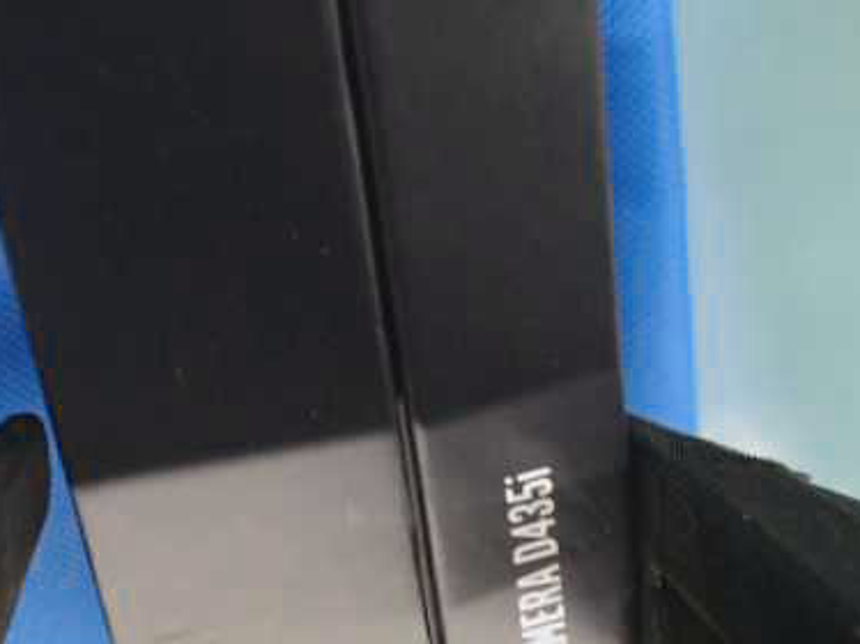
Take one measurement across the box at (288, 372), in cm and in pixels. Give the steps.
True span ≈ 5.2 cm
Opposite edges: (44, 389), (620, 350)
Span in the image = √((620 - 44)² + (389 - 350)²) = 577 px
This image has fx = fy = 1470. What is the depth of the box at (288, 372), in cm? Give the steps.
Distance = focal length × true span / span in the image = 1470 × 5.2 / 577 = 13.2 cm
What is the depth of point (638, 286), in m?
0.224
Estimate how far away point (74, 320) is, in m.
0.124
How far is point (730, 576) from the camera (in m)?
0.124
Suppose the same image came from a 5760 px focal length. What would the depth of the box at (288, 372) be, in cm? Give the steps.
Distance = focal length × true span / span in the image = 5760 × 5.2 / 577 = 51.9 cm
